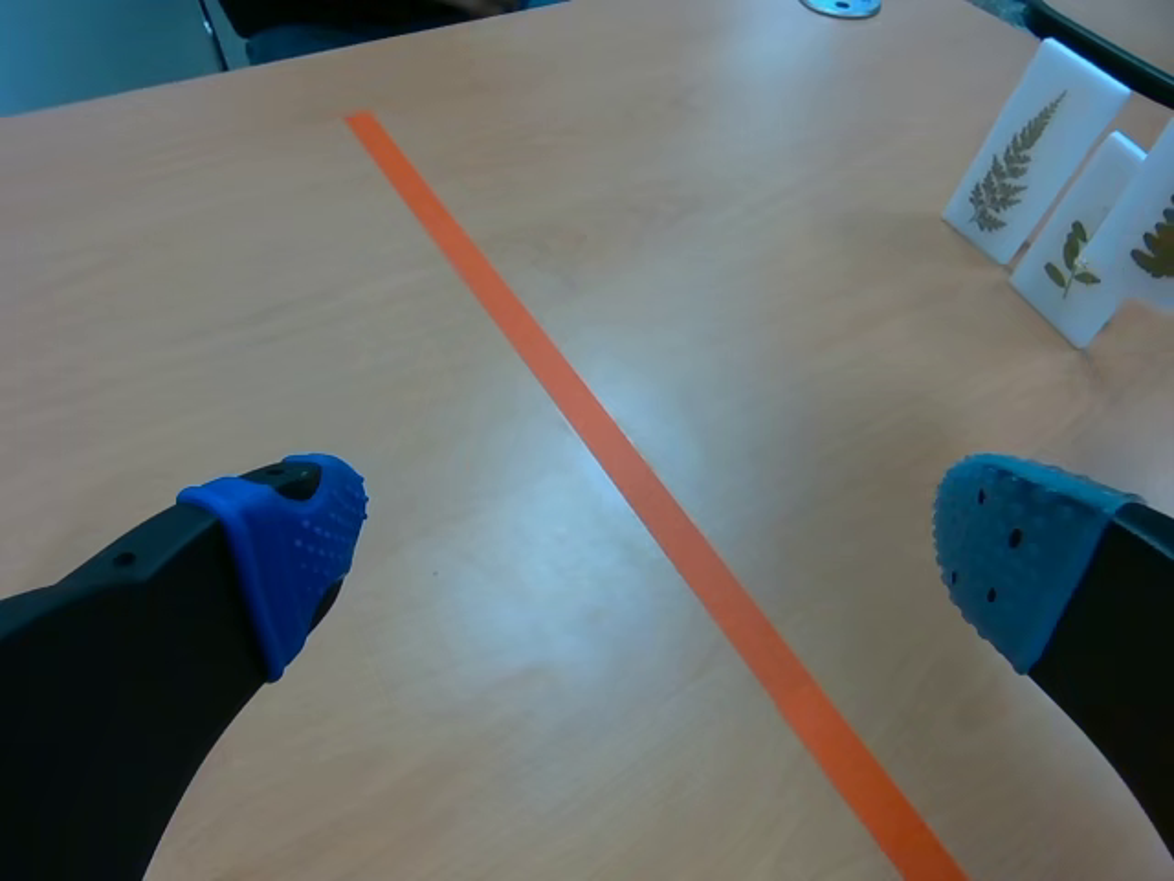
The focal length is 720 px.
Prompt: Compared to 0.1 m, is the small leafy sprig card at (1066, 101) wider? Write 1 for yes and 0 for no.
Response: 0

Prompt: the depth at the small leafy sprig card at (1066, 101)? No need to be exact. Answer in a sentence.
Response: Seen from the camera, the small leafy sprig card at (1066, 101) lies at a depth of 0.37 m.

